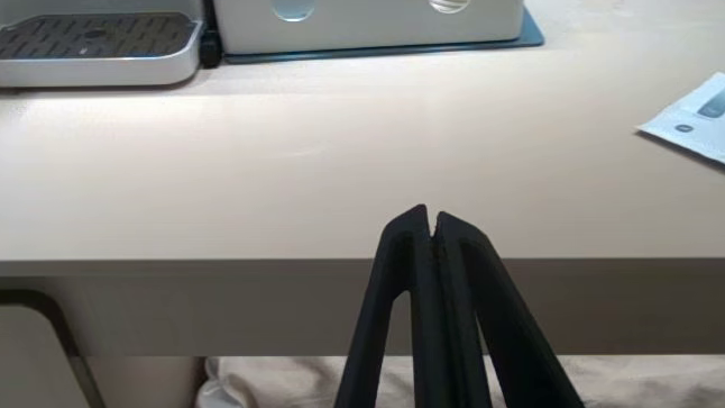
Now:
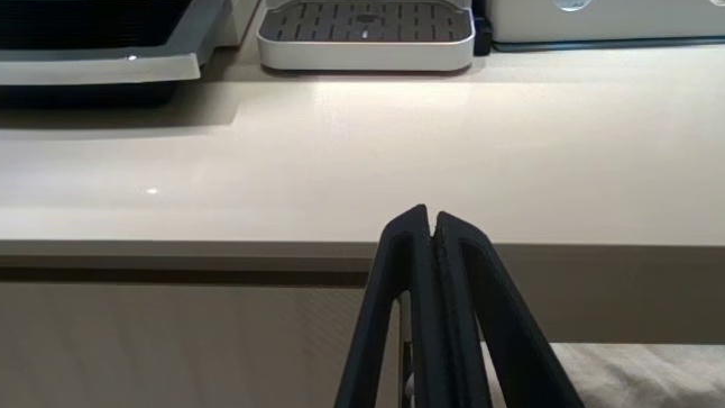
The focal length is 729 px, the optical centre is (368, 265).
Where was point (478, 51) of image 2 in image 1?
[205, 63]
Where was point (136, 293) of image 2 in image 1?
out of view
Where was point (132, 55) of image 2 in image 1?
out of view
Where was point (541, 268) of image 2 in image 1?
[173, 282]
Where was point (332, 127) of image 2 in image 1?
[25, 144]
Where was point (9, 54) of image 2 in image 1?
out of view
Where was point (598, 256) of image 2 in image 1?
[224, 271]
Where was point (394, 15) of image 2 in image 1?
[124, 29]
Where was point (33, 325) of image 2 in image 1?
out of view
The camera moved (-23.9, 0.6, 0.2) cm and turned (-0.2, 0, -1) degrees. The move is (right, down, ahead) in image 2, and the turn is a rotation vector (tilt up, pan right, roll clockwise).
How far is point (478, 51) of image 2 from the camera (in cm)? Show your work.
Same point in image 1: (205, 63)
Lens distortion: small
Without the rotation = (205, 63) rotated by (0.2, 0, 1) degrees = (208, 57)
Shift in x = 208 − 478 = -270 px
Pixels from centre = 208 − 368 = -160 px
Depth = (focal length × move right − pixels from centre × move ahead) / shift = (729 × (-23.9) − (-160) × 0.2) / (-270) = (-17423.1 − (-32)) / (-270) = -17391.1 / (-270) = 64.4 cm
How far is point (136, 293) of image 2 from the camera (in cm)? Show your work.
Same point in image 1: out of view, so can't triangulate
Estimated depth ≈ 49.1 cm
